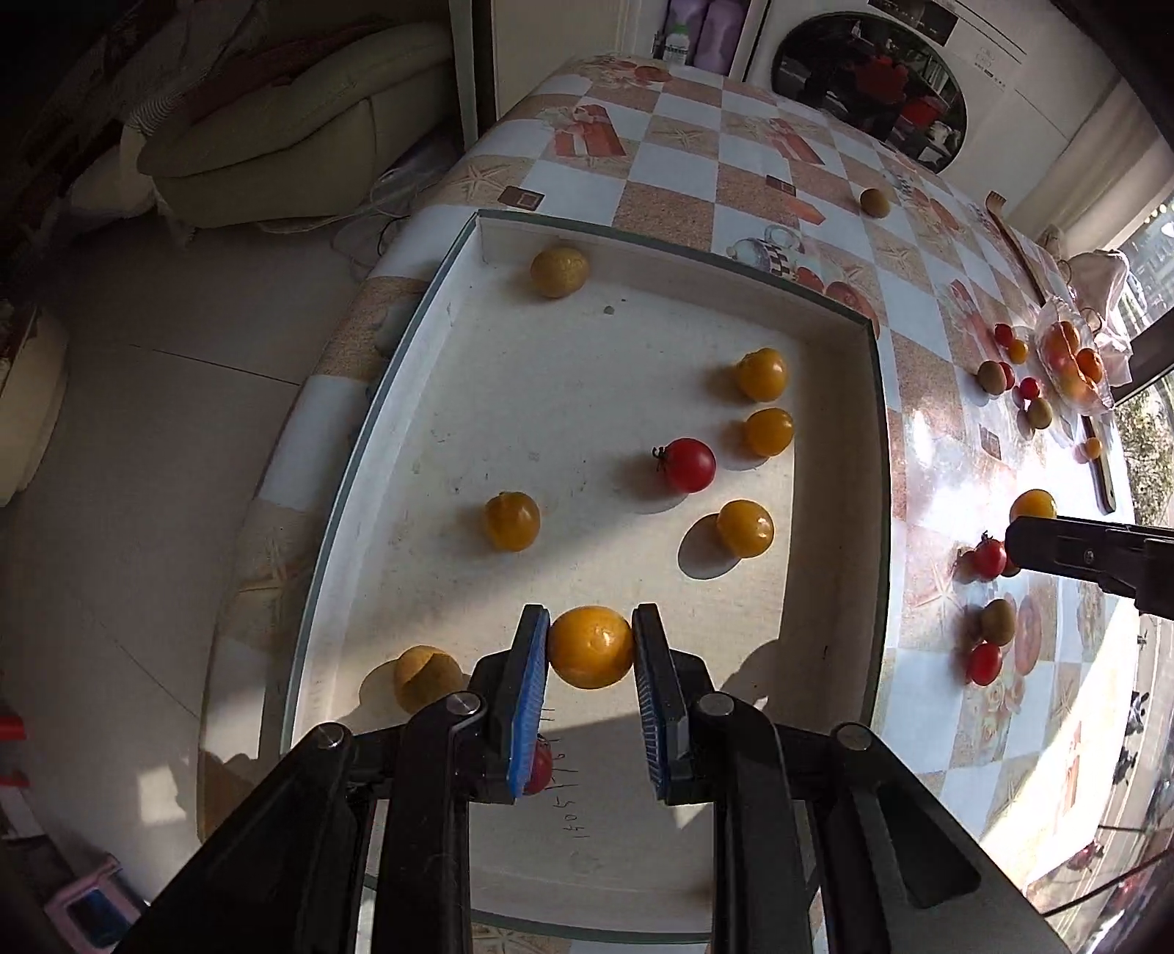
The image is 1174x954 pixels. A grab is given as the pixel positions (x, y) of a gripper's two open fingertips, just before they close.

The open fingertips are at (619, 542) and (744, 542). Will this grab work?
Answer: No

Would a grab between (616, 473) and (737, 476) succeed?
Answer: Yes

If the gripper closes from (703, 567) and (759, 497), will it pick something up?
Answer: Yes

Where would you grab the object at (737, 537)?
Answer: [[709, 570], [761, 499]]

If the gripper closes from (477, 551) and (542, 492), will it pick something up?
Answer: Yes

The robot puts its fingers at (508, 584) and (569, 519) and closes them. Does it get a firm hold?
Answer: No

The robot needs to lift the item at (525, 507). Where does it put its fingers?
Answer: [[463, 545], [566, 510]]

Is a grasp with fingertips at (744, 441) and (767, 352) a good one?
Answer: No

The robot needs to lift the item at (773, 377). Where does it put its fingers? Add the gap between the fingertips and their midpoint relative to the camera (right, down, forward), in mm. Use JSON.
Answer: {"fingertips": [[716, 381], [792, 393]], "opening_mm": 40, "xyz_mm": [78, -54, 200]}

